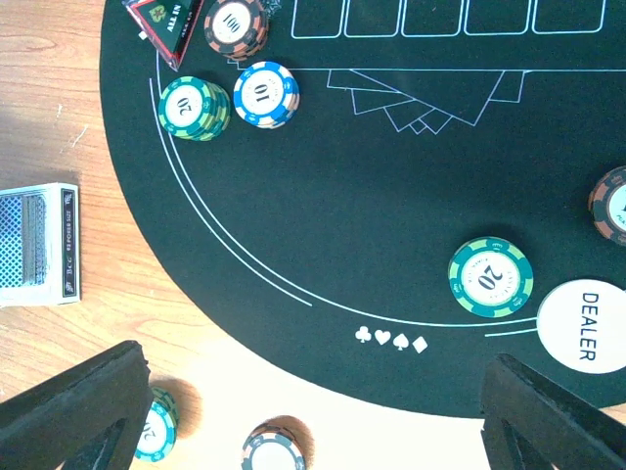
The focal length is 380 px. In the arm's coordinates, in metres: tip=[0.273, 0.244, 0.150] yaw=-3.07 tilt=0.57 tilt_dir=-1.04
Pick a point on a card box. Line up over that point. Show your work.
Card box: at (37, 245)
Going straight down, the gripper lands at: (383, 304)
Gap right in the picture ≈ -0.248 m
Gap up in the picture ≈ 0.035 m
Picture right, in the arm's axes = (cos(yaw), sin(yaw)) = (cos(-3.07), sin(-3.07)) = (-0.997, -0.072)
Picture up, in the arm's axes = (-sin(yaw), cos(yaw)) = (0.072, -0.997)
Move = gap right × picture right + gap up × picture up = -0.248 × (-0.997, -0.072) + 0.035 × (0.072, -0.997) = (0.250, -0.017) m
Goal = tip + move = (0.273, 0.244) + (0.250, -0.017) = (0.523, 0.227) m
Length of the move = √(0.250² + (-0.017)²) = 0.251 m
Already lined up (within 0.02 m)? 0.251 ≥ 0.02, so no
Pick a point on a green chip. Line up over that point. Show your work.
Green chip: at (491, 277)
Going straight down, the gripper lands at: (383, 304)
Gap right in the picture ≈ 0.057 m
Gap up in the picture ≈ 0.017 m
Picture right, in the arm's axes = (cos(yaw), sin(yaw)) = (cos(-3.07), sin(-3.07)) = (-0.997, -0.072)
Picture up, in the arm's axes = (-sin(yaw), cos(yaw)) = (0.072, -0.997)
Move = gap right × picture right + gap up × picture up = 0.057 × (-0.997, -0.072) + 0.017 × (0.072, -0.997) = (-0.056, -0.021) m
Goal = tip + move = (0.273, 0.244) + (-0.056, -0.021) = (0.217, 0.223) m
Length of the move = √((-0.056)² + (-0.021)²) = 0.060 m
Already lined up (within 0.02 m)? 0.060 ≥ 0.02, so no
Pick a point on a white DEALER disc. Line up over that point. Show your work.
White DEALER disc: at (585, 326)
Going straight down, the gripper lands at: (383, 304)
Gap right in the picture ≈ 0.103 m
Gap up in the picture ≈ -0.007 m
Picture right, in the arm's axes = (cos(yaw), sin(yaw)) = (cos(-3.07), sin(-3.07)) = (-0.997, -0.072)
Picture up, in the arm's axes = (-sin(yaw), cos(yaw)) = (0.072, -0.997)
Move = gap right × picture right + gap up × picture up = 0.103 × (-0.997, -0.072) + (-0.007) × (0.072, -0.997) = (-0.103, 0.000) m
Goal = tip + move = (0.273, 0.244) + (-0.103, 0.000) = (0.170, 0.244) m
Length of the move = √((-0.103)² + 0.000²) = 0.103 m
Already lined up (within 0.02 m)? 0.103 ≥ 0.02, so no
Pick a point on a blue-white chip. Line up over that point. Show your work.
Blue-white chip: at (266, 94)
Going straight down, the gripper lands at: (383, 304)
Gap right in the picture ≈ -0.069 m
Gap up in the picture ≈ 0.128 m
Picture right, in the arm's axes = (cos(yaw), sin(yaw)) = (cos(-3.07), sin(-3.07)) = (-0.997, -0.072)
Picture up, in the arm's axes = (-sin(yaw), cos(yaw)) = (0.072, -0.997)
Move = gap right × picture right + gap up × picture up = -0.069 × (-0.997, -0.072) + 0.128 × (0.072, -0.997) = (0.078, -0.123) m
Goal = tip + move = (0.273, 0.244) + (0.078, -0.123) = (0.351, 0.121) m
Length of the move = √(0.078² + (-0.123)²) = 0.146 m
Already lined up (within 0.02 m)? 0.146 ≥ 0.02, so no
